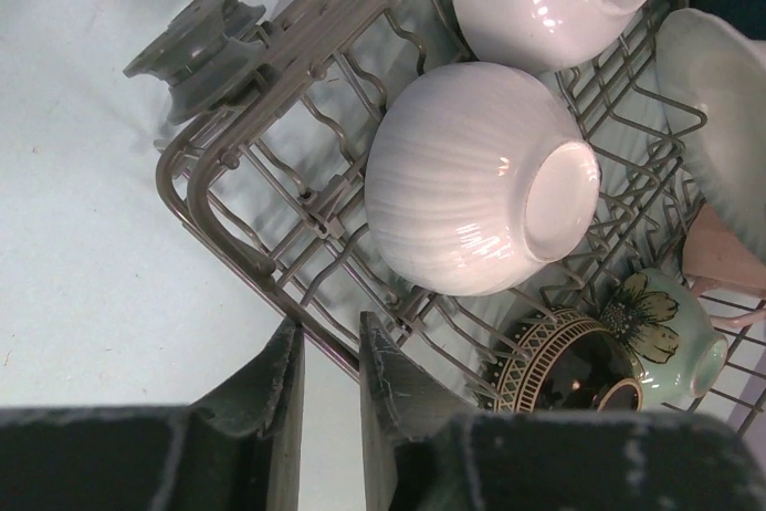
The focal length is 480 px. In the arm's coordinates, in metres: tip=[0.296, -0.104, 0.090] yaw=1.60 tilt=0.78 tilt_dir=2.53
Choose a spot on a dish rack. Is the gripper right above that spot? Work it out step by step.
Dish rack: at (268, 177)
Spot straight below the gripper: (241, 261)
Error right in the picture ≈ 0.012 m
Error up in the picture ≈ 0.039 m
Picture right, in the arm's axes = (cos(yaw), sin(yaw)) = (cos(1.60), sin(1.60)) = (-0.029, 1.000)
Picture up, in the arm's axes = (-sin(yaw), cos(yaw)) = (-1.000, -0.029)
Move = error right * picture right + error up * picture up = 0.012 * (-0.029, 1.000) + 0.039 * (-1.000, -0.029) = (-0.039, 0.011) m
New position = tip + move = (0.296, -0.104) + (-0.039, 0.011) = (0.257, -0.093) m
Length of the move = sqrt((-0.039)^2 + 0.011^2) = 0.041 m
Lined up (within 0.02 m)? 0.041 >= 0.02, so no
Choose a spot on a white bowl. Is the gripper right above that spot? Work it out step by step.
White bowl: at (483, 179)
Spot straight below the gripper: (241, 261)
Error right in the picture ≈ 0.082 m
Error up in the picture ≈ 0.039 m
Picture right, in the arm's axes = (cos(yaw), sin(yaw)) = (cos(1.60), sin(1.60)) = (-0.029, 1.000)
Picture up, in the arm's axes = (-sin(yaw), cos(yaw)) = (-1.000, -0.029)
Move = error right * picture right + error up * picture up = 0.082 * (-0.029, 1.000) + 0.039 * (-1.000, -0.029) = (-0.041, 0.081) m
New position = tip + move = (0.296, -0.104) + (-0.041, 0.081) = (0.255, -0.023) m
Length of the move = sqrt((-0.041)^2 + 0.081^2) = 0.091 m
Lined up (within 0.02 m)? 0.091 >= 0.02, so no
